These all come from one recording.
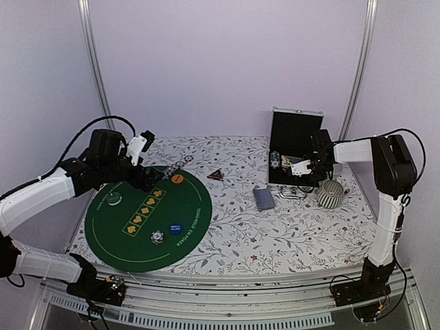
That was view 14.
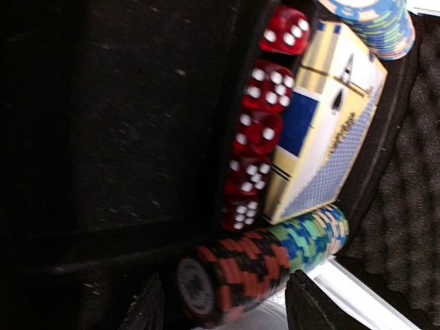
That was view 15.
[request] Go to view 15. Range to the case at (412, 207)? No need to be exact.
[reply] 12 centimetres
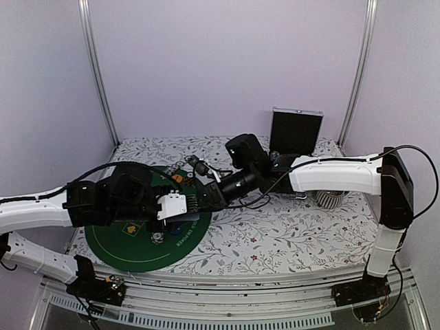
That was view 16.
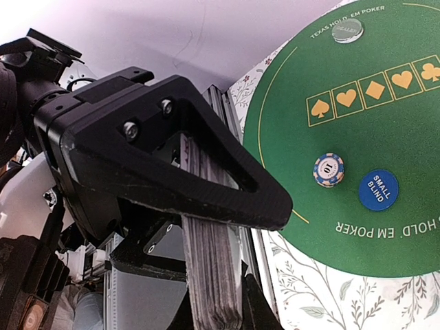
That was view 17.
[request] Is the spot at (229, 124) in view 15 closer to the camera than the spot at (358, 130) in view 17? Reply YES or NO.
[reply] YES
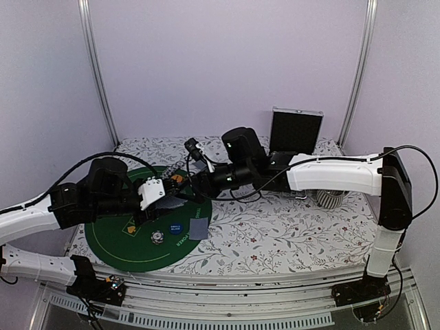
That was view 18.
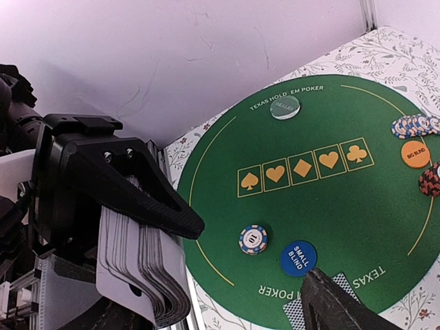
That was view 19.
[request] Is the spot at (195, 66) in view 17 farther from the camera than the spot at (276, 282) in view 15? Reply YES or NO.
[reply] YES
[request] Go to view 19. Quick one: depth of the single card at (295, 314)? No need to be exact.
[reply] 24 centimetres
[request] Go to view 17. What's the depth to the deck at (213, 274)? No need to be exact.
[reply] 7 centimetres
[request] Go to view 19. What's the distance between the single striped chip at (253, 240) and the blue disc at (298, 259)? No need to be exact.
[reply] 7 centimetres
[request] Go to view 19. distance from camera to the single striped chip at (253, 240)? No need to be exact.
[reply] 31 centimetres
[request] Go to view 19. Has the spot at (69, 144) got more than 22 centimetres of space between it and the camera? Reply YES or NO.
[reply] NO
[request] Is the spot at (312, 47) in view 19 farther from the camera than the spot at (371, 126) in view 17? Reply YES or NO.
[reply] YES
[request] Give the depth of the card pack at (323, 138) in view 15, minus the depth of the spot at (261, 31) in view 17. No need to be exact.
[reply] -40 centimetres
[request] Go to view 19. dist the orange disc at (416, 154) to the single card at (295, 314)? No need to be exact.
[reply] 28 centimetres
